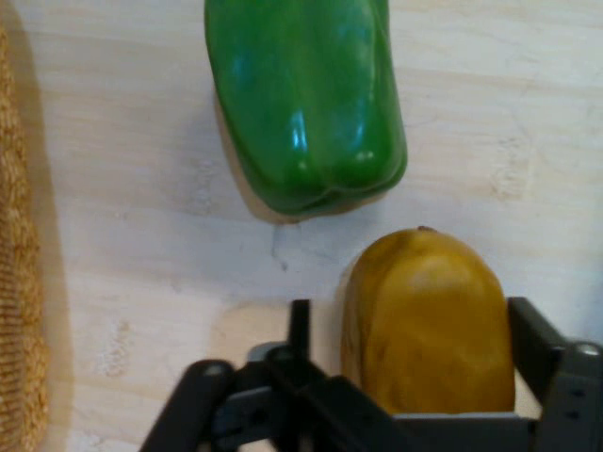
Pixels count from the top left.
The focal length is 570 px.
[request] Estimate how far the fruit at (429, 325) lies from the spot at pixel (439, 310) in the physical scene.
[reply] Approximately 0.6 cm
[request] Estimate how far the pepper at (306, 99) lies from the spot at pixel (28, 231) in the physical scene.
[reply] Approximately 12.3 cm
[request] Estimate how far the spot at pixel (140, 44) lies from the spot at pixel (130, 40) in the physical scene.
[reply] Approximately 0.5 cm
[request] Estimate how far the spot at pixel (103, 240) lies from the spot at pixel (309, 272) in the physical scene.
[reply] Approximately 8.9 cm
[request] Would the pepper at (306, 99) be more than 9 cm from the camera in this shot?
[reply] Yep
